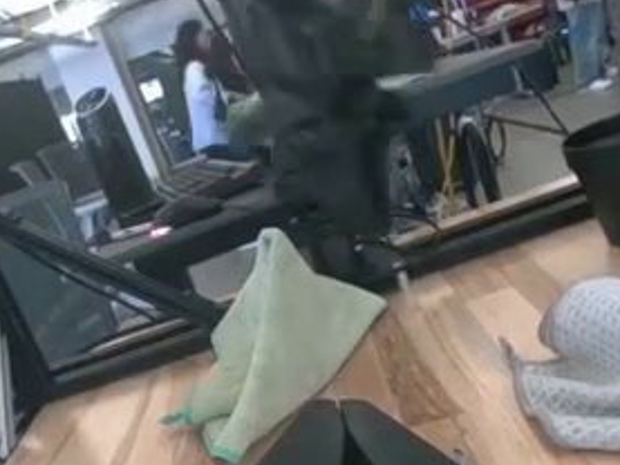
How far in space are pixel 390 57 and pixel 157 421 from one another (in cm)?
36.4

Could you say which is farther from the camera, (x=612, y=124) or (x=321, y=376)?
(x=612, y=124)

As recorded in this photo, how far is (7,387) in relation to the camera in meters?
0.726

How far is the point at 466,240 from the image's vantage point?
0.771 metres

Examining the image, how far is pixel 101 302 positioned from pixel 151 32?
4083 mm

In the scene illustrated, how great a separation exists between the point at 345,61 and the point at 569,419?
264 mm

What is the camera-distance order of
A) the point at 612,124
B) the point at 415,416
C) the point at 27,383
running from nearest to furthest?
the point at 415,416 → the point at 612,124 → the point at 27,383

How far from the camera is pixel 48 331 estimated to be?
79.1cm

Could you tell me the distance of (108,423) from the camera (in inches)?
25.98

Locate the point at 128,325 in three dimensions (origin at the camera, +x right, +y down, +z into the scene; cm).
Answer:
(-21.4, 11.0, 84.0)

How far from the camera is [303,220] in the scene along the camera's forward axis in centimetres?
76.1

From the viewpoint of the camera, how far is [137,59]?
14.576ft

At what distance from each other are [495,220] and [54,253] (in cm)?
47.8

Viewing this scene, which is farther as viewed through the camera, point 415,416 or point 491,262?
point 491,262

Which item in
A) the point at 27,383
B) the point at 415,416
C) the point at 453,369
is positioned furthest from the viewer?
the point at 27,383

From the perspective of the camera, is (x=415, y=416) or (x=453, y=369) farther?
(x=453, y=369)

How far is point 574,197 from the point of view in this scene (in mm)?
799

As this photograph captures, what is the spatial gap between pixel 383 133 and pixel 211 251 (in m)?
0.667

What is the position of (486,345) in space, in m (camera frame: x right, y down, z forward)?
(0.135, 0.088, 0.565)

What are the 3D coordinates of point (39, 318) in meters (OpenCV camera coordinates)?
(-0.302, 0.096, 0.790)

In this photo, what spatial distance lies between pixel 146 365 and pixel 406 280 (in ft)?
0.962

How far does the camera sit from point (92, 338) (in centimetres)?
84.1

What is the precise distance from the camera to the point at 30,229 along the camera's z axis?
2.501 feet
